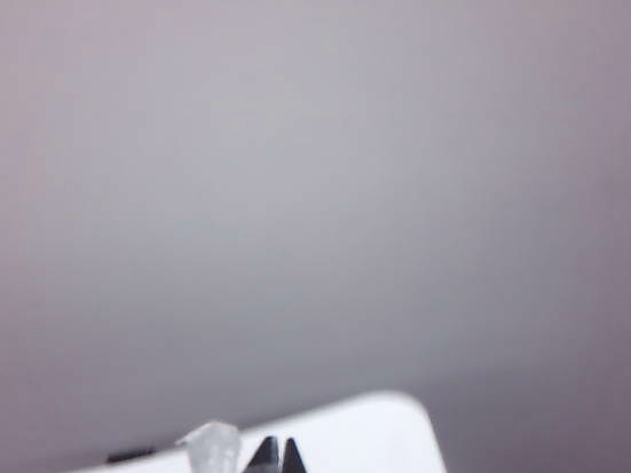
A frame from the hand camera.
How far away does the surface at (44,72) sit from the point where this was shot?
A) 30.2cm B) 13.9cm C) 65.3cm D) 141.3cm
C
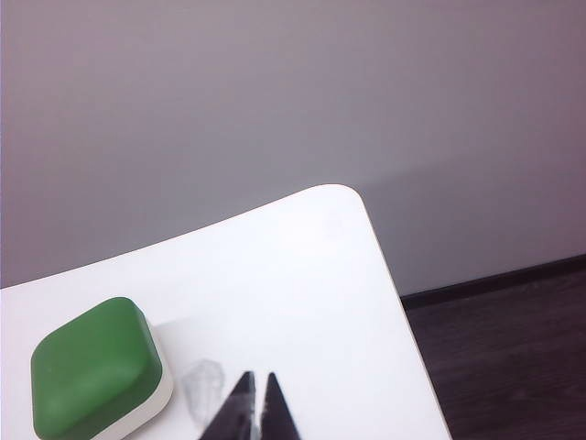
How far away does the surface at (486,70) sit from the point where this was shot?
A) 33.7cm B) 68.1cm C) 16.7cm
B
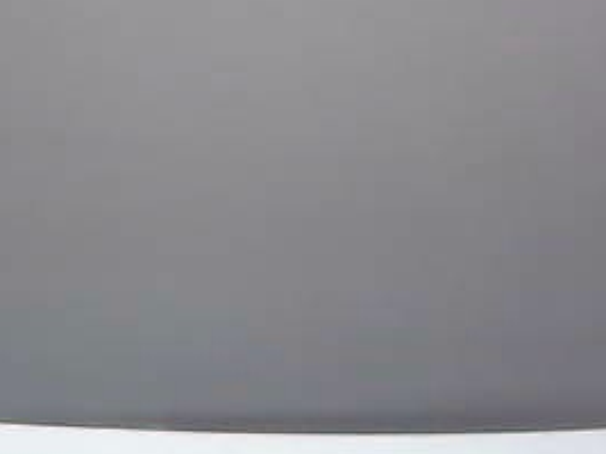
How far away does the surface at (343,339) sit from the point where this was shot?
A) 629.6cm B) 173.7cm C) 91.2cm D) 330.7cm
C
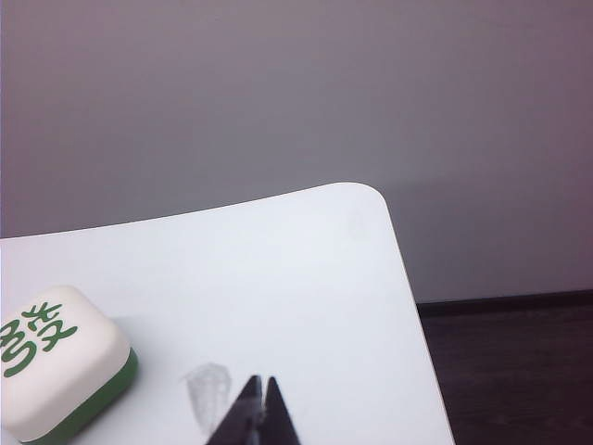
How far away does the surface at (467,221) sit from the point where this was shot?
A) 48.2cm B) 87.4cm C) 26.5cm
B
